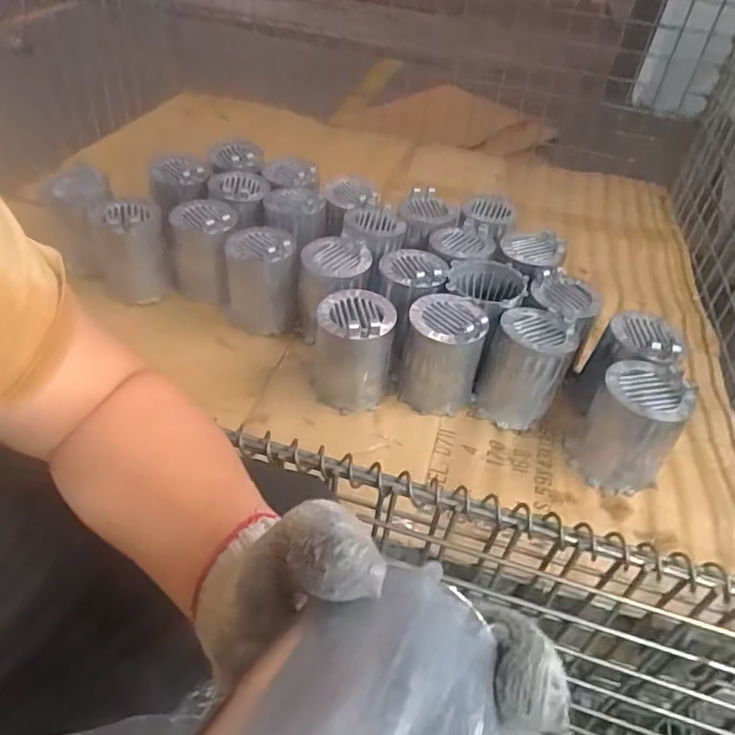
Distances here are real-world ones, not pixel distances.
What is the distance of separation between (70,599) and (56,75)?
3.189 feet

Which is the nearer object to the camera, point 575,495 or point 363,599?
point 363,599

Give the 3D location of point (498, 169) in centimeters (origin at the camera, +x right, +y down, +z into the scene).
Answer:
(28.6, -43.5, 121.6)

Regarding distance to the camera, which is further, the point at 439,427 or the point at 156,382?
the point at 439,427

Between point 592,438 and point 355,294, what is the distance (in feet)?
0.994

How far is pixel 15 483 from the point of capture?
415 millimetres

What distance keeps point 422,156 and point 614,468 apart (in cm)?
89.4

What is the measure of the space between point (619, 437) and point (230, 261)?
486mm

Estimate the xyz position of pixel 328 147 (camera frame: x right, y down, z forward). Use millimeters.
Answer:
(-91, -517, 1306)

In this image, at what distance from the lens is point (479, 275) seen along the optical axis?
695mm

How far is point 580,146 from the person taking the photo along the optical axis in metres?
1.342

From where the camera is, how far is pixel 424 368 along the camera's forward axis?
630 mm

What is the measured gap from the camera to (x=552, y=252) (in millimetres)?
735

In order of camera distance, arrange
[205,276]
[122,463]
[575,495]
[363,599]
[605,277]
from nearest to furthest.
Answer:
[363,599] → [122,463] → [575,495] → [205,276] → [605,277]

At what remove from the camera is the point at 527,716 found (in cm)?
18.6

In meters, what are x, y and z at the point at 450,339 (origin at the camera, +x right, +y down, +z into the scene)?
(0.087, -0.030, 0.588)

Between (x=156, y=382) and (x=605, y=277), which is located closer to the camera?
(x=156, y=382)

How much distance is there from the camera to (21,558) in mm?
404

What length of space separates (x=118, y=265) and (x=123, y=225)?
0.064 m

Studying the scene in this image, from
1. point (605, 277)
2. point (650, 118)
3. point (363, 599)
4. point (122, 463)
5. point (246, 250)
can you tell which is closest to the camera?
point (363, 599)

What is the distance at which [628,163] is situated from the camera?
48.46 inches

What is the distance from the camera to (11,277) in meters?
0.288

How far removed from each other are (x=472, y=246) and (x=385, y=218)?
0.415 feet
